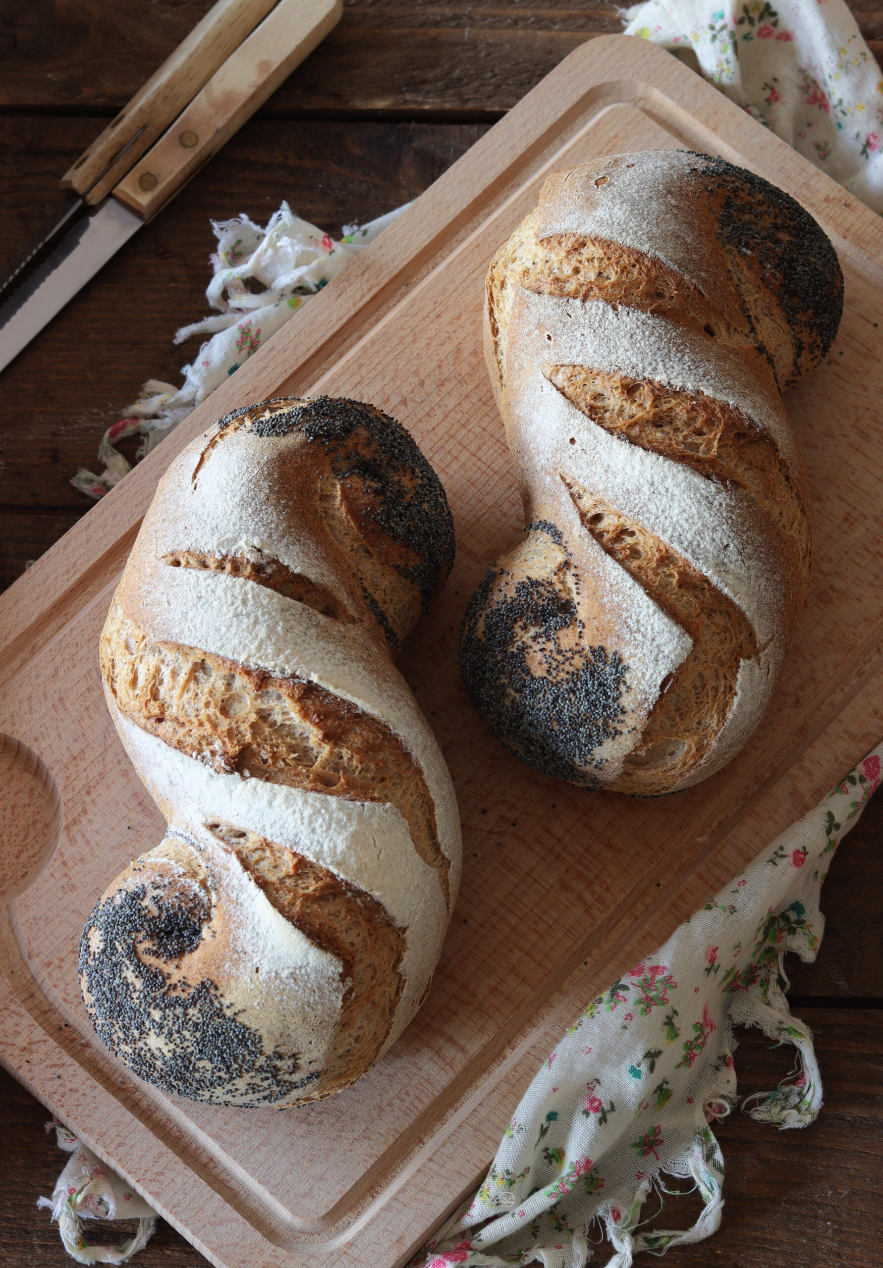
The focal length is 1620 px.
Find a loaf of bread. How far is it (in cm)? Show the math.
Location: (277, 762)
Edges: (251, 1102), (302, 402)
Apparent span = √((302 - 251)² + (1102 - 402)²) = 702 px
Real span ≈ 20.0 cm
Distance = focal length × real span / apparent span = 1620 × 20.0 / 702 = 46.2 cm
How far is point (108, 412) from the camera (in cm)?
57.8
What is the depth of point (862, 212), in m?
0.56
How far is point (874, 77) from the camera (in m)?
0.57
